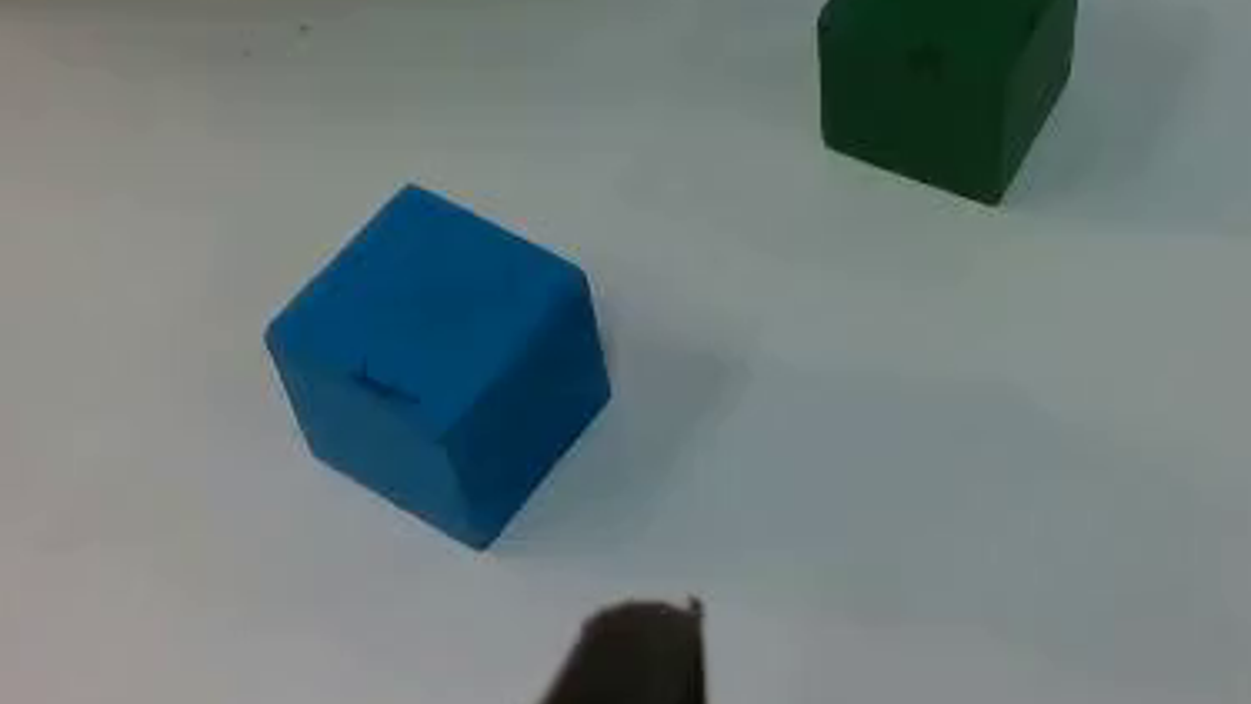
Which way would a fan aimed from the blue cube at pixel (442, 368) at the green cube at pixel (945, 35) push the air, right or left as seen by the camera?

right

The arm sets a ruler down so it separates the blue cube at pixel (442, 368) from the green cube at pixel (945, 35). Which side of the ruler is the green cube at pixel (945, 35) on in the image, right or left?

right

